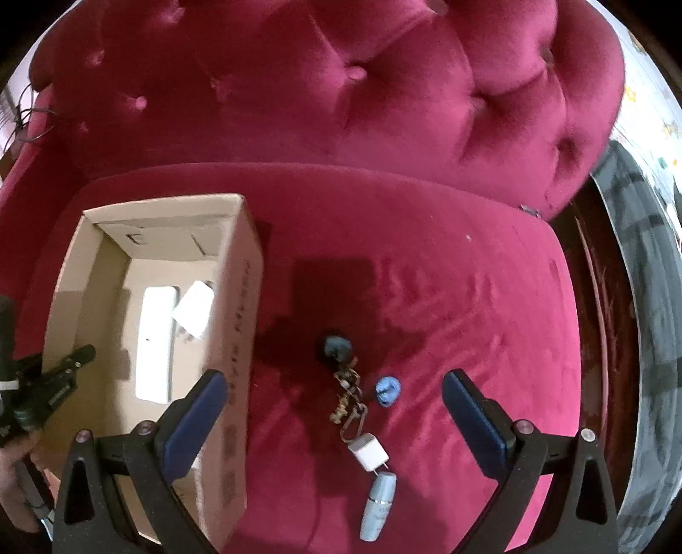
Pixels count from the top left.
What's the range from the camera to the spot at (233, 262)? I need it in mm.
187 millimetres.

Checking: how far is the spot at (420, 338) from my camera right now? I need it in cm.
27.6 centimetres.

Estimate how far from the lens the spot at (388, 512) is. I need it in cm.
21.2 centimetres.

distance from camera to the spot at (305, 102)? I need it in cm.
28.3 centimetres.

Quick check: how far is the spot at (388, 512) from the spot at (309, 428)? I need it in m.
0.139 metres.

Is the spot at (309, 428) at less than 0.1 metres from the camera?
No.

